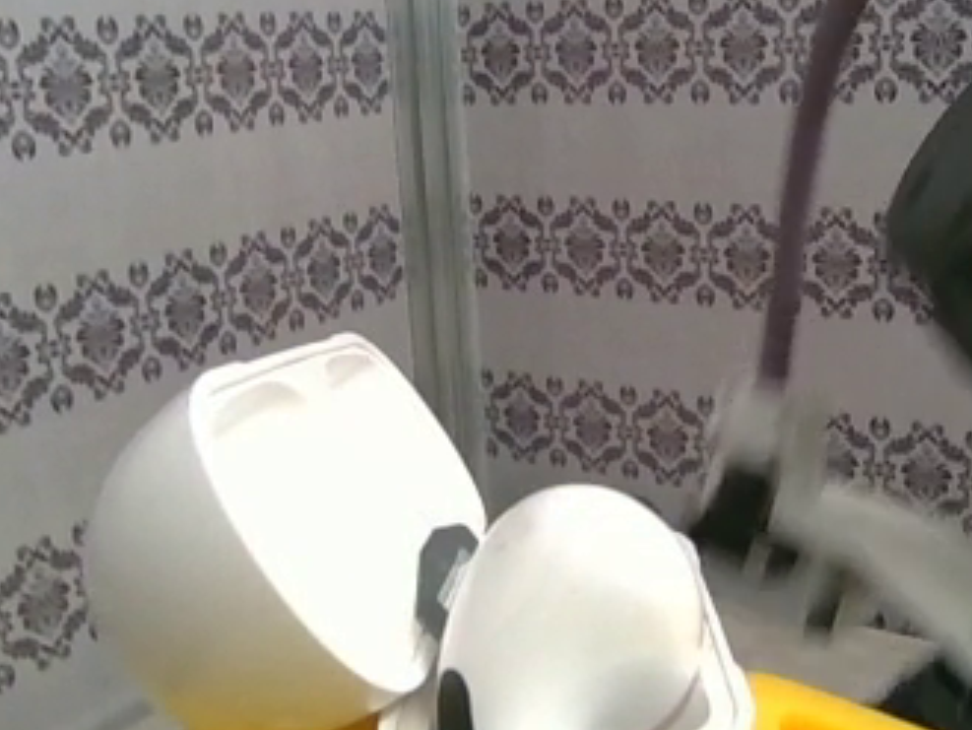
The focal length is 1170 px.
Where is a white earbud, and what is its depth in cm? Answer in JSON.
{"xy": [574, 628], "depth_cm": 6.5}
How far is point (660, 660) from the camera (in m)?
0.07
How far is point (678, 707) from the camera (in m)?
0.07
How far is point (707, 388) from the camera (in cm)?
78.6
